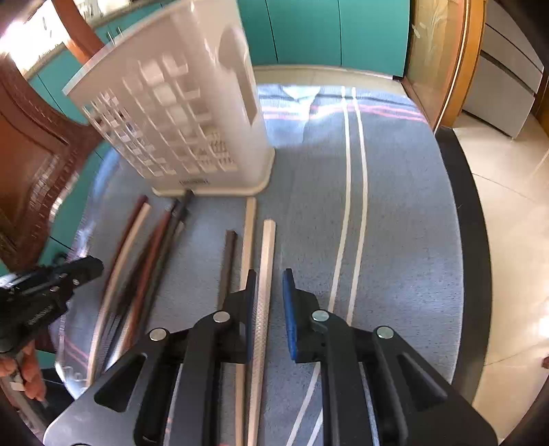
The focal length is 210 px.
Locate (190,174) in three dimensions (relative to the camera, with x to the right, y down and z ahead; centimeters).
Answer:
(-6.3, -3.8, 14.9)

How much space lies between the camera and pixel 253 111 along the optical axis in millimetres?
135

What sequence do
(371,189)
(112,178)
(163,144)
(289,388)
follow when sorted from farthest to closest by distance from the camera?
(112,178)
(371,189)
(163,144)
(289,388)

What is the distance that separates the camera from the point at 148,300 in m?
0.125

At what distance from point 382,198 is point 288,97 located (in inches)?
6.36

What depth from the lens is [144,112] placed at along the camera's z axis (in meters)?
0.094

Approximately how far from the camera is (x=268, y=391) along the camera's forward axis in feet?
0.323

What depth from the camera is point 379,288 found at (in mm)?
118

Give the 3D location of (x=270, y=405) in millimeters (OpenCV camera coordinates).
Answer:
(-1, 111, 93)

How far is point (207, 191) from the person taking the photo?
0.168 meters

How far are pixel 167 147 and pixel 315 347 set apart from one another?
0.140 metres

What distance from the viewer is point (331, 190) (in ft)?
0.521

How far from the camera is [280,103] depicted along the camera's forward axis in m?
0.215

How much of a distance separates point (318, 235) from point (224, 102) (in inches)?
4.11

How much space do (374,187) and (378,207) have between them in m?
0.018

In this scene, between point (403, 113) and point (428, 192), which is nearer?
point (428, 192)

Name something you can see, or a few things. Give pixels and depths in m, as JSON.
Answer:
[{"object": "blue towel", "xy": [405, 213], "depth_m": 0.136}, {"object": "pale textured chopstick", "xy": [265, 292], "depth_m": 0.127}, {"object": "dark grey chopstick", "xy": [229, 261], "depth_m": 0.143}]

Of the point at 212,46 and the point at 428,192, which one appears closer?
the point at 212,46
